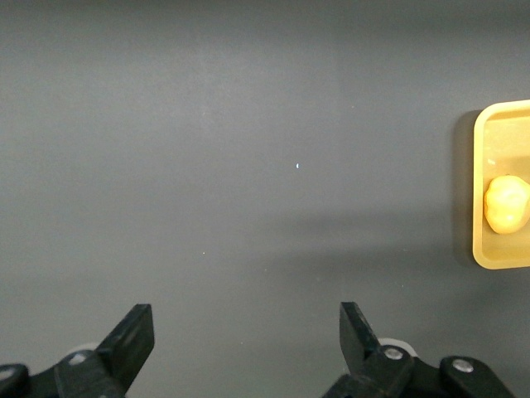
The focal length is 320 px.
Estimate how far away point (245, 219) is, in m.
0.547
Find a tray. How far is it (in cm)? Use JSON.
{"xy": [497, 259], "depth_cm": 52.8}
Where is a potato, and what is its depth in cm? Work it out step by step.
Pixel: (506, 204)
Opposite edges: (506, 175), (506, 234)
Span in the image = 234 - 175 = 59 px
True span: about 9.2 cm
Distance from the camera = focal length * true span / span in the image = 320 * 9.2 / 59 = 49.9 cm
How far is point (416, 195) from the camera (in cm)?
53.2
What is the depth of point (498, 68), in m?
0.494
